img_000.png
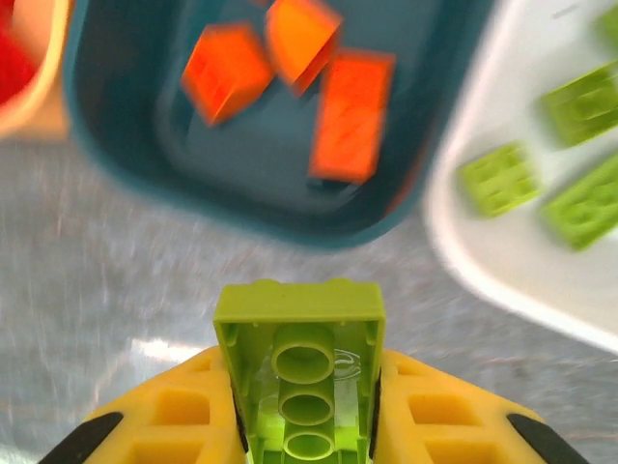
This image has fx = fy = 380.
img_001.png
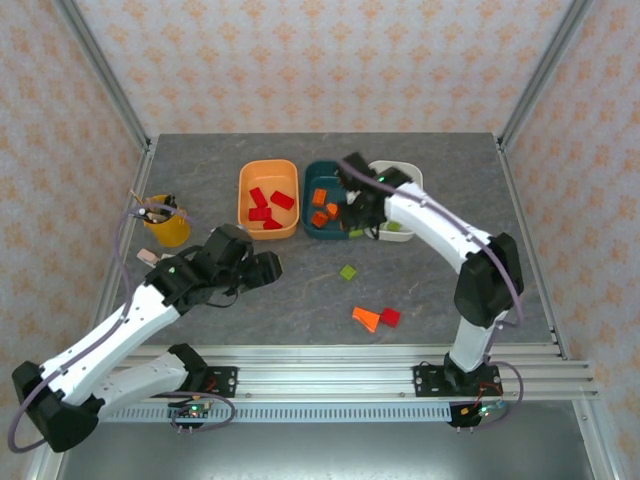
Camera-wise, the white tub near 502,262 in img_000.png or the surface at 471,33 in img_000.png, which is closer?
The surface at 471,33 in img_000.png
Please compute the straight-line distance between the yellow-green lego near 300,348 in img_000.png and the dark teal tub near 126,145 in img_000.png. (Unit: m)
0.153 m
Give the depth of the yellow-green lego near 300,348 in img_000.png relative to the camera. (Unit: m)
0.076 m
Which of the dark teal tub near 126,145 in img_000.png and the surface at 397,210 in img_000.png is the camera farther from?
The dark teal tub near 126,145 in img_000.png
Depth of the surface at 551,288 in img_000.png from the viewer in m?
0.214 m
